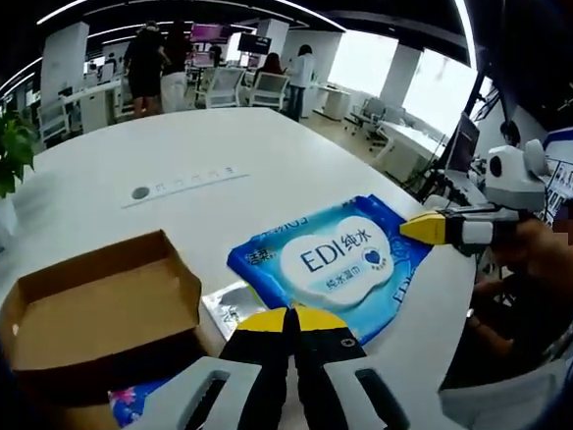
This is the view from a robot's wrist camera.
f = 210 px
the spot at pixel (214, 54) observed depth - 2.418 m
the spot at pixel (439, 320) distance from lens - 0.262 m
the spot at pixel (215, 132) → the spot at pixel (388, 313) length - 0.691 m
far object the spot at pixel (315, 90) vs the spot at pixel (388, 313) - the spot at pixel (315, 90)
